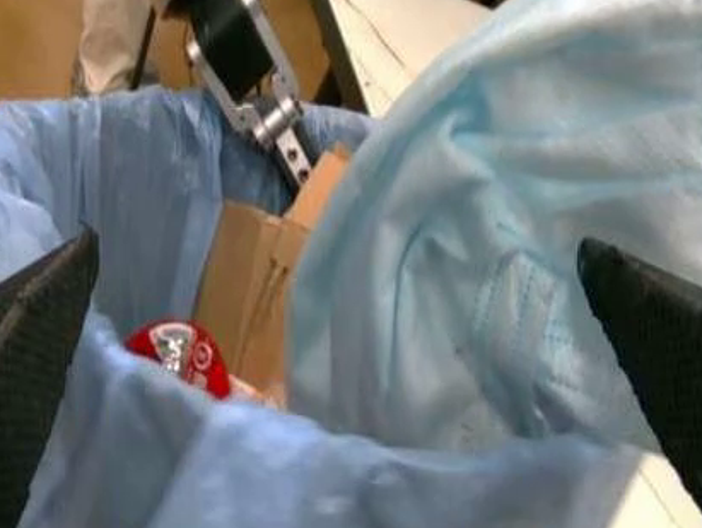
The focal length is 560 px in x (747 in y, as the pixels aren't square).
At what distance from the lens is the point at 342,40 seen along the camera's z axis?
2.238ft

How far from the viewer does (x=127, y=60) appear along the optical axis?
150.0 centimetres

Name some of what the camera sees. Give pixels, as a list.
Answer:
- pale-blue tissue (538, 170)

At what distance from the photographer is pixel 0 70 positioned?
4.994 feet

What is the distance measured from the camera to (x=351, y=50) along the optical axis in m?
0.659
